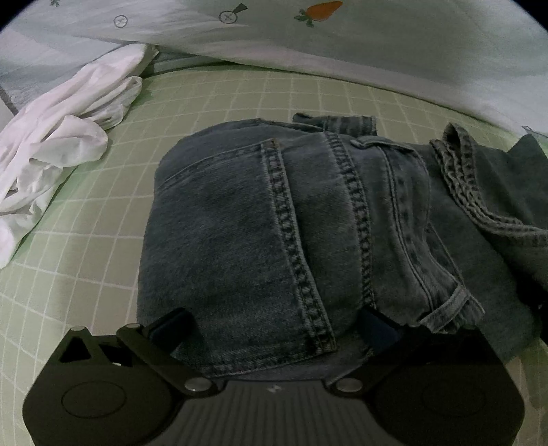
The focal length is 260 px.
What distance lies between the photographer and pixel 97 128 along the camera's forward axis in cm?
25.1

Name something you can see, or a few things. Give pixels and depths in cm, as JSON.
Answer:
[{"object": "dark blue denim jeans", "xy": [257, 223], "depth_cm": 13.1}, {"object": "carrot-print light bedsheet", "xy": [343, 41], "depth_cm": 27.2}]

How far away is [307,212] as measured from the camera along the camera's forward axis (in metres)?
0.131

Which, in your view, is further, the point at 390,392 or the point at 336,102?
the point at 336,102

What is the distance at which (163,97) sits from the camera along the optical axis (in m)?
0.317

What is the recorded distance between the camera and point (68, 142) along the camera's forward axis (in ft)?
0.697

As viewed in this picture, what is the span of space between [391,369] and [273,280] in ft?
0.249

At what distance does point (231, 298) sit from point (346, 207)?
0.077 metres

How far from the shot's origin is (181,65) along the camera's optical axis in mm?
355

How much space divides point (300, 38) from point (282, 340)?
382mm

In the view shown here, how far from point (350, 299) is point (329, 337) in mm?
23

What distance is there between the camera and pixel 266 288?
0.415ft

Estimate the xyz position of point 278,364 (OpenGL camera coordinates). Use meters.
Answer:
(0.001, -0.063, -0.124)

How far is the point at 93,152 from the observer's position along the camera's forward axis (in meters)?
0.246

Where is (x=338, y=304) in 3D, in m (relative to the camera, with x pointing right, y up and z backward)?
(0.033, -0.032, -0.131)

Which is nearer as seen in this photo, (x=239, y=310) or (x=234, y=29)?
(x=239, y=310)

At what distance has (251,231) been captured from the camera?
0.428 ft

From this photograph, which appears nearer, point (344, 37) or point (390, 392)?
point (390, 392)
